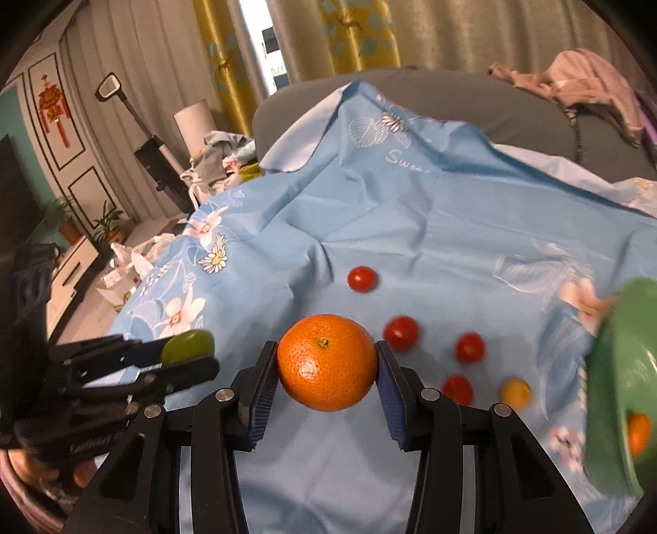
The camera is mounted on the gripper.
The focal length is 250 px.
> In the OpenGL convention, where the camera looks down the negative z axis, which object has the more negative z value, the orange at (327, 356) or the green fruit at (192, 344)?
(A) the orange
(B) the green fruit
B
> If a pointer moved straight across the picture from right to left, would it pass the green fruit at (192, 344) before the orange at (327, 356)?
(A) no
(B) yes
A
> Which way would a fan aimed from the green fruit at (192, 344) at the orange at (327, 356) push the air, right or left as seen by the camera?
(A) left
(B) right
B
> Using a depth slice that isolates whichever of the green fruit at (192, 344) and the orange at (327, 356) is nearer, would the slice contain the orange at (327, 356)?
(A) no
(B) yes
B
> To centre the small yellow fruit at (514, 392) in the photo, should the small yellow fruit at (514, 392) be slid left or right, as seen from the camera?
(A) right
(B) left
B
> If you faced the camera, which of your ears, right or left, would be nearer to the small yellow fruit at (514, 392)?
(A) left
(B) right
A
